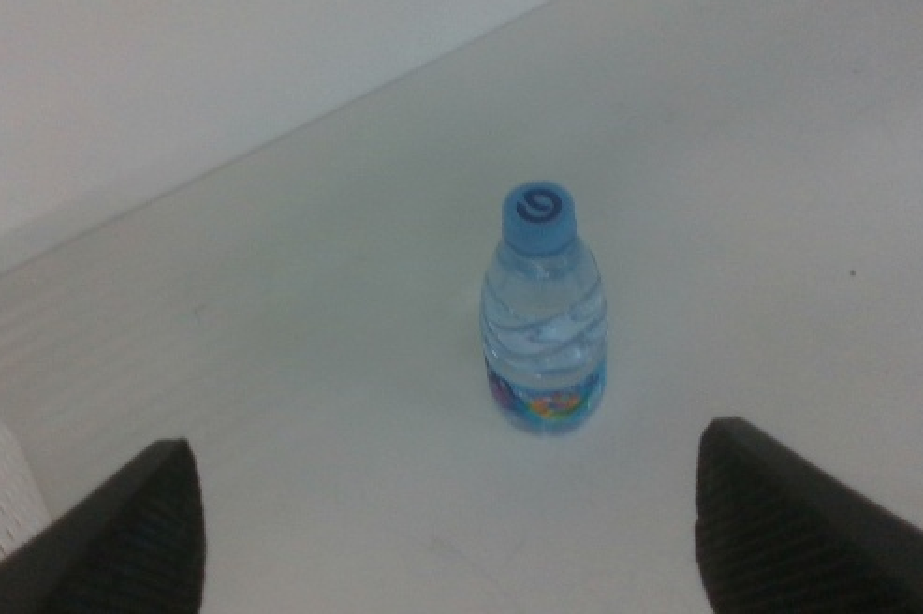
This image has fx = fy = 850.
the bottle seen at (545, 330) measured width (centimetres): 6
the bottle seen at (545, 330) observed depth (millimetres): 388
